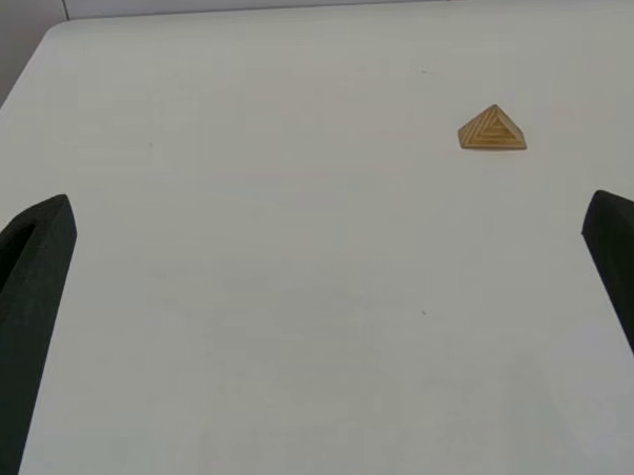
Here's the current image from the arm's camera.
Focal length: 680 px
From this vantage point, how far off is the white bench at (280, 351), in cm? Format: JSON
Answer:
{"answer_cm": 36.5}
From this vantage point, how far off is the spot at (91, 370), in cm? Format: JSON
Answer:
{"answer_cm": 35.6}
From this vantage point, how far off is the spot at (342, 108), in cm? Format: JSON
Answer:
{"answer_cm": 55.1}
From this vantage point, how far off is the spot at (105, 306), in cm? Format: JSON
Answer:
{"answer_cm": 39.0}
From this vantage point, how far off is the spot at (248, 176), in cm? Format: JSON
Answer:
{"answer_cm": 48.5}
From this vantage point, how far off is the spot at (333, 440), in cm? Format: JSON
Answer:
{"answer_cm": 32.4}
